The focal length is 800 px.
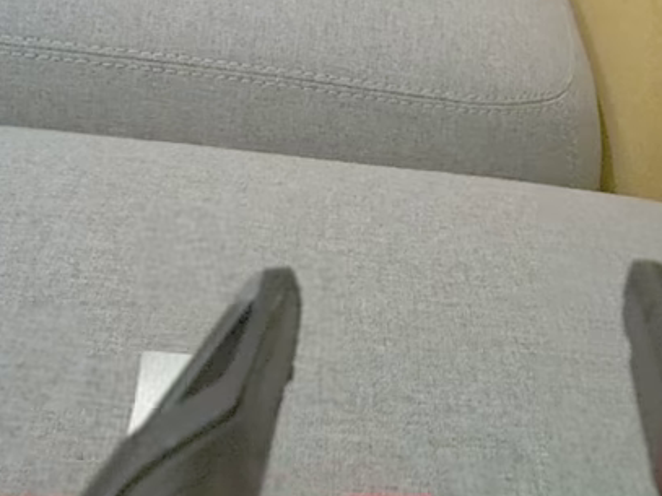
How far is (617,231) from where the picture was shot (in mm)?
327

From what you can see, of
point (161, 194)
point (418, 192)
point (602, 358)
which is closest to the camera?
point (602, 358)

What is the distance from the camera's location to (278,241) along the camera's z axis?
289 mm

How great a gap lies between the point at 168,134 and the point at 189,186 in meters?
0.141

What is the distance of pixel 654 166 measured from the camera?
46.5cm

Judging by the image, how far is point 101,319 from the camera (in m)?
0.248

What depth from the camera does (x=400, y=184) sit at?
341mm

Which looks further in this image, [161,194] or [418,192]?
[418,192]

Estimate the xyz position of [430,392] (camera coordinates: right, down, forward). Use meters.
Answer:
(0.030, 0.043, 0.240)

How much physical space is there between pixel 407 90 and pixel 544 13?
13.8cm

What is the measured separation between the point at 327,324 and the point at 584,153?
0.288 metres

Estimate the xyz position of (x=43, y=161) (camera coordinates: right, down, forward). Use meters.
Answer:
(-0.107, -0.033, 0.320)

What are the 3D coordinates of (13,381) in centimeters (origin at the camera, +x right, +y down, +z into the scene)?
(-8.3, 3.5, 22.7)

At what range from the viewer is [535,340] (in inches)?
10.36

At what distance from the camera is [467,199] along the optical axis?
33.5cm

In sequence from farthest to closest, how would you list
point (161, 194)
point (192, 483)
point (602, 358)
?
point (161, 194) > point (602, 358) > point (192, 483)

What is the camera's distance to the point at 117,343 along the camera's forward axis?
242mm

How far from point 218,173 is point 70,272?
3.27 inches

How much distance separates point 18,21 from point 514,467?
35.9cm

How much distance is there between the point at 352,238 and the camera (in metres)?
0.296

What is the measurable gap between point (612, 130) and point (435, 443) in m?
0.342

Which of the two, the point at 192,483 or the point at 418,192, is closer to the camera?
the point at 192,483
